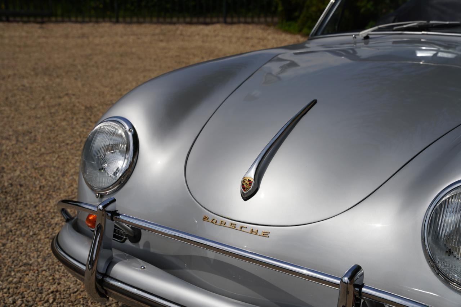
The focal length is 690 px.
Is the spot at pixel 406,221 located more distant from the camera compared to the spot at pixel 167,144?
No
Is the gold porsche lettering located more distant from the camera compared to the spot at pixel 161,116?
No
The gold porsche lettering at pixel 236,226 and the chrome headlight ring at pixel 106,148: distance?
Roughly 1.5 feet.
How far is the chrome headlight ring at pixel 106,148 from where the picture was taken?
That's 5.9 feet.
Compute the depth of the spot at pixel 151,141 in camera coordinates.
Depth: 5.9 feet.
How far apart are the spot at pixel 161,116 and the spot at pixel 151,141 in real space, point to point?
About 0.3 feet apart.
